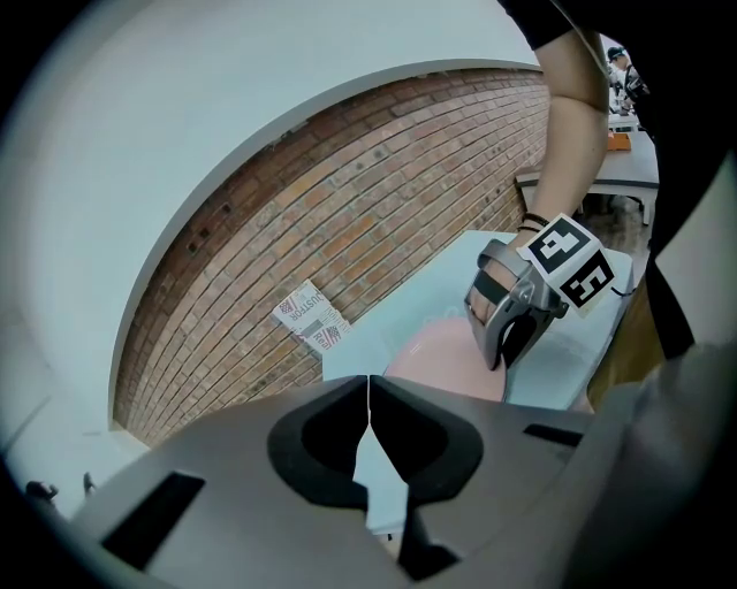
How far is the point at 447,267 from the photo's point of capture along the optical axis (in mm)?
616

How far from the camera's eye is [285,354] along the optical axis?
0.71 meters

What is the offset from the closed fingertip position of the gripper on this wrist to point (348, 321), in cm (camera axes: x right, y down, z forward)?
(-10.2, 9.3, 63.0)

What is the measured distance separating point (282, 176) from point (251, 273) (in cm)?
37.4

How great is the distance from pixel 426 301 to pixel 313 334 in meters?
0.45

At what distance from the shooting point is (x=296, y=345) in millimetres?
715

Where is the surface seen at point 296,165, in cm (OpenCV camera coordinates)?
(-26.1, -43.8, 51.4)

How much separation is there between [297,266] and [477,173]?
0.96 meters

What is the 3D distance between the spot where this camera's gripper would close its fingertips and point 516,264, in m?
0.19

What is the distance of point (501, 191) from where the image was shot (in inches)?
30.03

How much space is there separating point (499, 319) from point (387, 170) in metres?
0.66

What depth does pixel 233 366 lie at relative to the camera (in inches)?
26.25

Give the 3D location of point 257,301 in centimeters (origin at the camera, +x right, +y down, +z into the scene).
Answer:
(-44.8, 5.6, 61.9)

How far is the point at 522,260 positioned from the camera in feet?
0.53

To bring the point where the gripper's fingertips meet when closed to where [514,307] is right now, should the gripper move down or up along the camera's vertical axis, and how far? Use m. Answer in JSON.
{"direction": "up", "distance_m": 0.031}

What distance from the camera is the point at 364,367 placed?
485mm

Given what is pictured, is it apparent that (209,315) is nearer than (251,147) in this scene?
No

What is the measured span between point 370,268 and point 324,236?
220 mm

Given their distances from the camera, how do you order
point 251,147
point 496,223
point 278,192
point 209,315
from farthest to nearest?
point 496,223
point 209,315
point 278,192
point 251,147

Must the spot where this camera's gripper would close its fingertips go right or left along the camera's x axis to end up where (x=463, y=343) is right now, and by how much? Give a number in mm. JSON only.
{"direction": "right", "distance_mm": 163}

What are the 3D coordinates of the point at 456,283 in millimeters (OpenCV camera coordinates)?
(276, -14, 519)

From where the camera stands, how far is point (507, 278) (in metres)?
0.17

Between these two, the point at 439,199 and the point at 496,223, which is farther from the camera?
the point at 496,223

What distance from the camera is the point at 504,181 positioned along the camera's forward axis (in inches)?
29.58

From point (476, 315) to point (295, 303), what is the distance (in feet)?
1.89

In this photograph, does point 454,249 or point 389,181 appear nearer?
point 389,181

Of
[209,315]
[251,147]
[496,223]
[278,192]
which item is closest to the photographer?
[251,147]
